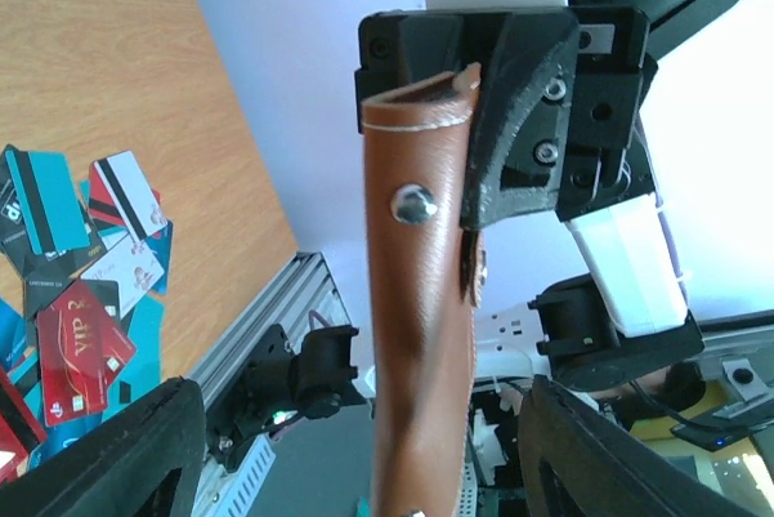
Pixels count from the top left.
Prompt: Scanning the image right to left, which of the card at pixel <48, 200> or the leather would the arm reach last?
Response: The card.

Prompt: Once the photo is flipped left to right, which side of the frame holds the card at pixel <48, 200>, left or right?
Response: Right.

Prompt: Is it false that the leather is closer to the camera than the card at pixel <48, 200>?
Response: No.

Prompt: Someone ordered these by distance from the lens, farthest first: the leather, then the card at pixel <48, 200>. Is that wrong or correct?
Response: Wrong.

